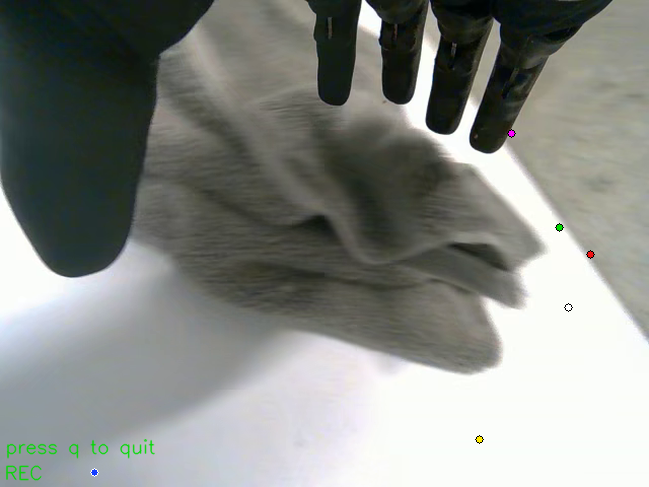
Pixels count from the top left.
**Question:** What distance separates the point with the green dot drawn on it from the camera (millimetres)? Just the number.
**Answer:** 565

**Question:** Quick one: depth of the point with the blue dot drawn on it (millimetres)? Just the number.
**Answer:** 234

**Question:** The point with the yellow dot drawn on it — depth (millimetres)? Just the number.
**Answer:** 327

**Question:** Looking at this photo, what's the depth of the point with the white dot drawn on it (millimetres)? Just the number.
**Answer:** 470

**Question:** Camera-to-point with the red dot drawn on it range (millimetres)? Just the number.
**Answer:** 590

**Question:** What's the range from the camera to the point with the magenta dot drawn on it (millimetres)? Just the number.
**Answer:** 658

